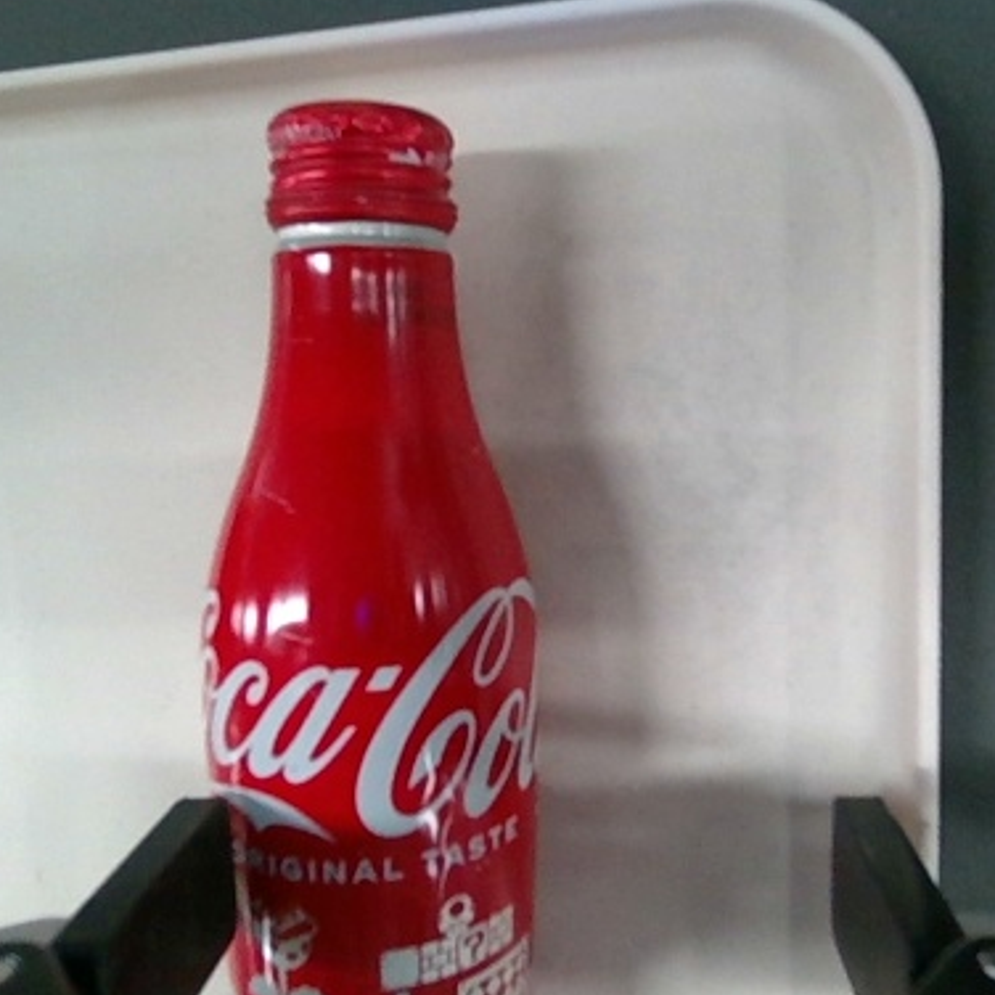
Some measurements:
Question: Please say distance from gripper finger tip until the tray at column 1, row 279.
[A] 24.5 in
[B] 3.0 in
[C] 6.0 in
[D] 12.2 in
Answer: [C] 6.0 in

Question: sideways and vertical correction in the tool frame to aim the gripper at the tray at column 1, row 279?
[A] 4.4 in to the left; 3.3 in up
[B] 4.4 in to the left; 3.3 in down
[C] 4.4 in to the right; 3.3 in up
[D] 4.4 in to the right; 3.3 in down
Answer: [A] 4.4 in to the left; 3.3 in up

